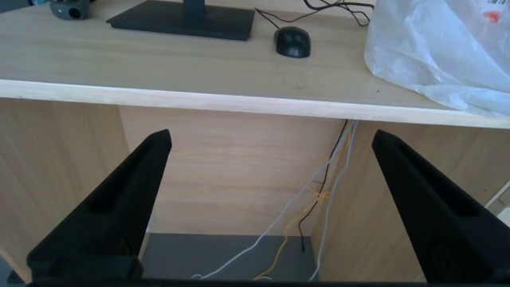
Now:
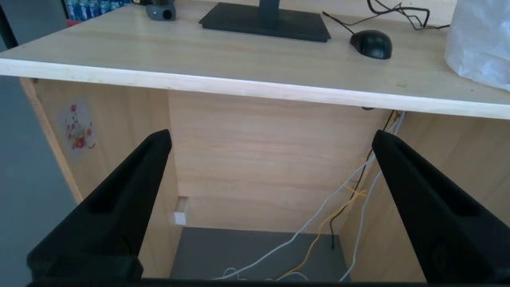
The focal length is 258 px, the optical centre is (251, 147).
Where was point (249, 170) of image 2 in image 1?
[210, 173]
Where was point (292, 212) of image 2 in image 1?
[260, 214]
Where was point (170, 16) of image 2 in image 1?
[80, 15]
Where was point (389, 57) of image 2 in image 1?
[307, 55]
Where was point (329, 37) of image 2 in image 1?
[250, 35]
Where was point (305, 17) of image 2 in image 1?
[237, 15]
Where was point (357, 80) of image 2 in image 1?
[250, 81]
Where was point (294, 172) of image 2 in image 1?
[256, 174]
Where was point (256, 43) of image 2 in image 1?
[160, 43]
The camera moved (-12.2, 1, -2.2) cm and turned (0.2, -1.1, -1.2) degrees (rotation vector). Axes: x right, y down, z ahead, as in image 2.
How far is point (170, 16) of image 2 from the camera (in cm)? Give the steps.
Same point in image 1: (80, 15)
Lens distortion: small
With the camera's turn undone = (80, 15) rotated by (-0.2, 1.1, 1.2) degrees = (90, 14)
Disparity in x = 90 − 170 = -80 px
Pixels from centre = 90 − 251 = -161 px
Depth = (focal length × move right − pixels from centre × move ahead) / disparity = (258 × (-12.2) − (-161) × (-2.2)) / (-80) = (-3147.6 − 354.2) / (-80) = -3501.8 / (-80) = 43.8 cm
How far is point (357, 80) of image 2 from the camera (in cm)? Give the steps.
Same point in image 1: (250, 81)
Lens distortion: small
With the camera's turn undone = (250, 81) rotated by (-0.2, 1.1, 1.2) degrees = (256, 82)
Disparity in x = 256 − 357 = -101 px
Pixels from centre = 256 − 251 = 5 px
Depth = (focal length × move right − pixels from centre × move ahead) / disparity = (258 × (-12.2) − 5 × (-2.2)) / (-101) = (-3147.6 − (-11)) / (-101) = -3136.6 / (-101) = 31.1 cm
